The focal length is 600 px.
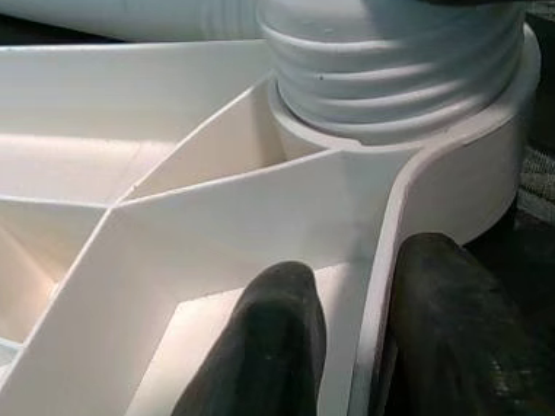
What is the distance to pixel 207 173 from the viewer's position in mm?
136

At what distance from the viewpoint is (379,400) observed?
0.081 metres

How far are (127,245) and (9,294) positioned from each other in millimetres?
34

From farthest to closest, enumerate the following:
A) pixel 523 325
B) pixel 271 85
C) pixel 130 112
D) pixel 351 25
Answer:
pixel 130 112
pixel 271 85
pixel 351 25
pixel 523 325

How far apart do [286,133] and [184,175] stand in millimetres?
27

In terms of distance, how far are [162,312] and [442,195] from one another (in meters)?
0.070

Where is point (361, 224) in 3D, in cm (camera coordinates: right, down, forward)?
(1.7, 0.3, 11.6)

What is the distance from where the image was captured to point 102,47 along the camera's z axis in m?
0.172

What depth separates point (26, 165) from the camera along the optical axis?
0.650 ft

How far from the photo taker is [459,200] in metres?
0.111

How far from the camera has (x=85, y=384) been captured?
4.56 inches

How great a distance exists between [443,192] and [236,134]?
2.06 inches

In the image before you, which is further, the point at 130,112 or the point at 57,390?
the point at 130,112

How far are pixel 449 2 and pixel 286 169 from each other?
4.1cm

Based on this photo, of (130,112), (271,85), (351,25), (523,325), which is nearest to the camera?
(523,325)

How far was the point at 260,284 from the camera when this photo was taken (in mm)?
89

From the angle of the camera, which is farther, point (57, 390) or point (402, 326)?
point (57, 390)

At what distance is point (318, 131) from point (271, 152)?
0.099 ft

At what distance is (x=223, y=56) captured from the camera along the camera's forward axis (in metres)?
0.156

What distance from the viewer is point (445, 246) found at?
9.0cm

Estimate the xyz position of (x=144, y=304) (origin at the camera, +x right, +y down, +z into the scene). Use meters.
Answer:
(-0.029, 0.022, 0.133)

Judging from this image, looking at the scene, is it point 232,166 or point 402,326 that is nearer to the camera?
point 402,326

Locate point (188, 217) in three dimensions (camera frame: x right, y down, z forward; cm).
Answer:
(-1.8, 0.2, 12.2)
